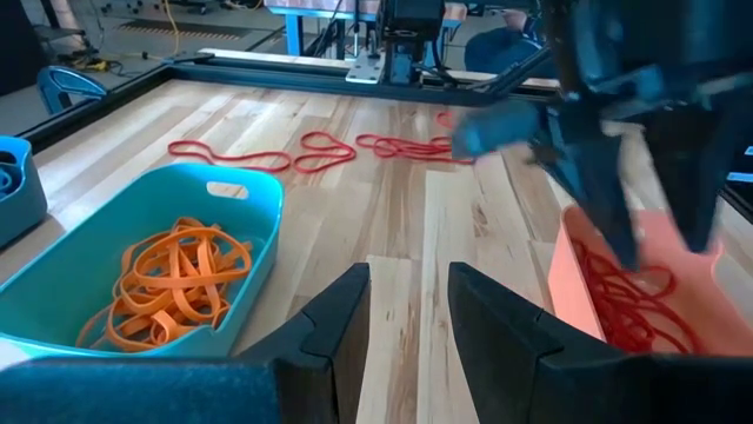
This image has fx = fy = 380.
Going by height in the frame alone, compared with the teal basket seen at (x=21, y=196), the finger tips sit lower.
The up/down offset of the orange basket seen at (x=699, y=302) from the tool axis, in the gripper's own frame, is 8.2 cm down.
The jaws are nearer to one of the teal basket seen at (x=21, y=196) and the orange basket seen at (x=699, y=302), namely the orange basket.
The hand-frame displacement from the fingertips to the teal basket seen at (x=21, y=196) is 27.8 cm left, 2.8 cm down and 17.3 cm forward.
